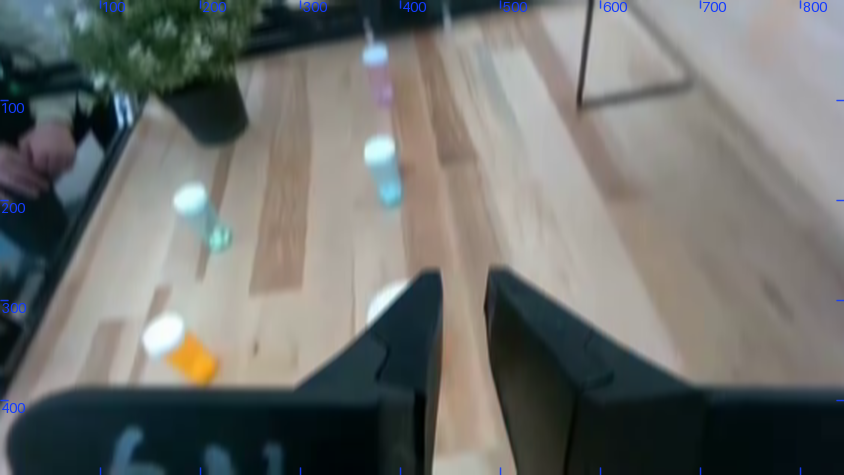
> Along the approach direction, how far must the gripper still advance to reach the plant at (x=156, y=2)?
About 35.7 centimetres
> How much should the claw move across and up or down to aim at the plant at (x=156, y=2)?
23.9 centimetres to the left, 7.7 centimetres up
